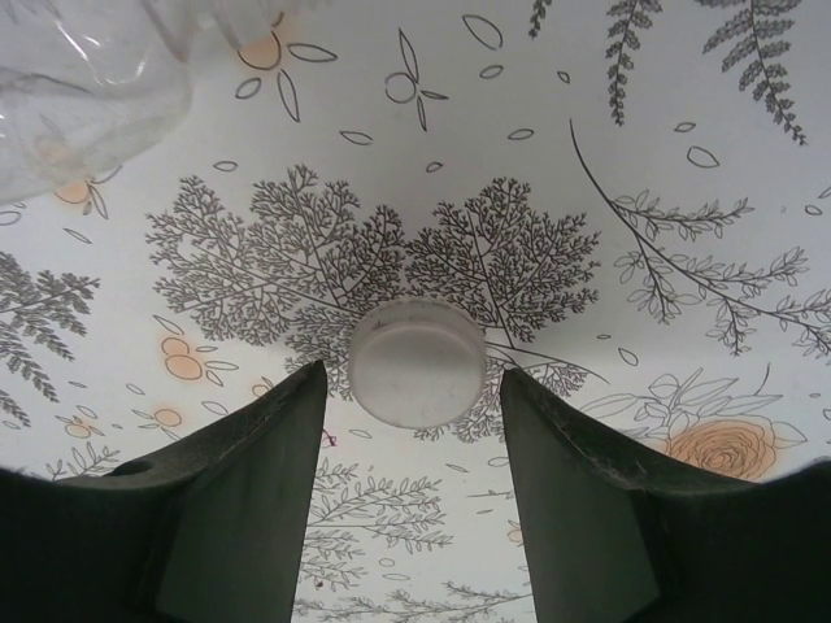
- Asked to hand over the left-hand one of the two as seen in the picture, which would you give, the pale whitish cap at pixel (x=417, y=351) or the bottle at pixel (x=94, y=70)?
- the bottle
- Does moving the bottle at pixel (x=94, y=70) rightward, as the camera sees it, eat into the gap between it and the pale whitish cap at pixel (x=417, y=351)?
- yes
